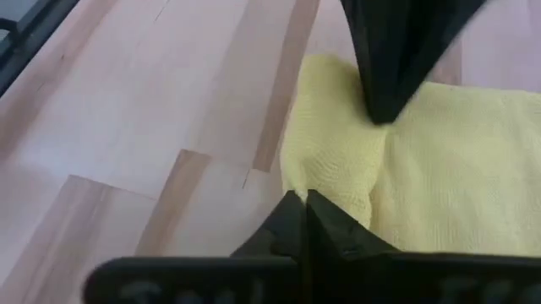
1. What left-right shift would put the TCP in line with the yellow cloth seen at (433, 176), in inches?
2.6 inches to the right
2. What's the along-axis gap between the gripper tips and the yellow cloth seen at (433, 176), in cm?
2.1 centimeters
